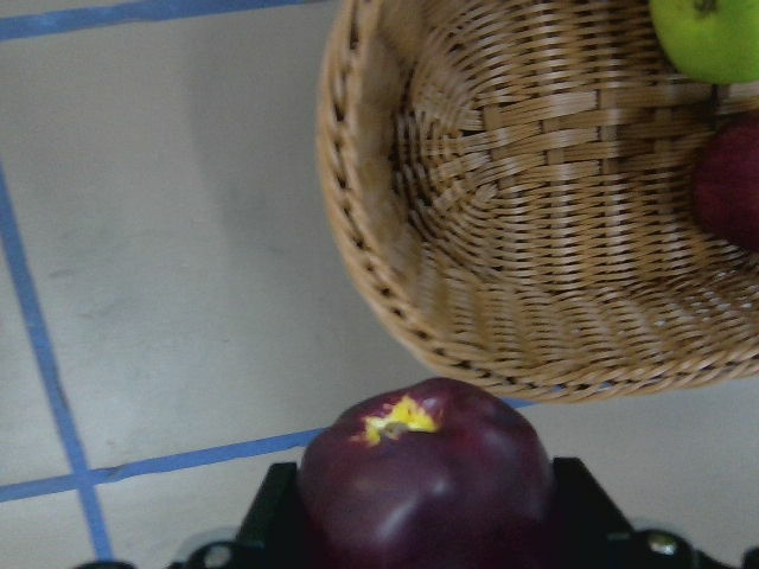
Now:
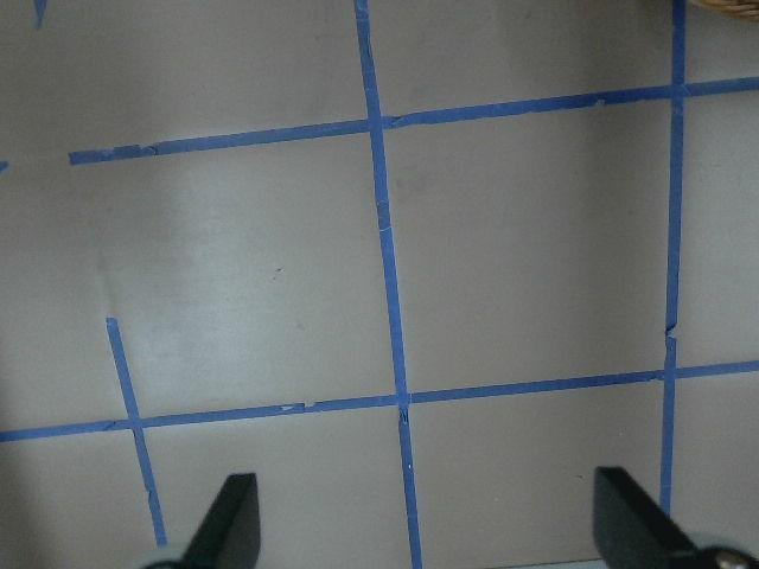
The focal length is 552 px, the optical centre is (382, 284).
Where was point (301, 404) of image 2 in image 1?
out of view
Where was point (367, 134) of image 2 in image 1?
[75, 490]
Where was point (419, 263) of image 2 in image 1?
out of view
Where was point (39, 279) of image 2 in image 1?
out of view
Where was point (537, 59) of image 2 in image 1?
[298, 384]
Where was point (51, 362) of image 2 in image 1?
out of view
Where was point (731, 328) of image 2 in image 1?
out of view
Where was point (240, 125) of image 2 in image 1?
out of view
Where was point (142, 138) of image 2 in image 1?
out of view
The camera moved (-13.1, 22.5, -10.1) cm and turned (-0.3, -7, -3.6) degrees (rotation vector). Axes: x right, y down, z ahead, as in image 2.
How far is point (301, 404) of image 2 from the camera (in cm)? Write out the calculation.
Same point in image 1: out of view, so can't triangulate
Depth ≈ 49.7 cm
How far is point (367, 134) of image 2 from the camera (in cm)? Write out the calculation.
Same point in image 1: (75, 490)
Lens distortion: small
Corrected for the turn = (75, 490) rotated by (0.3, 7, 3.6) degrees = (147, 458)
Disparity in y = 458 - 134 = 324 px
Pixels from centre = 458 - 284 = 174 px
Depth = (focal length × move down - pixels from centre × move ahead) / disparity = (552 × 22.5 - 174 × (-10.1)) / 324 = (12420 - (-1757.4)) / 324 = 14177.4 / 324 = 43.8 cm
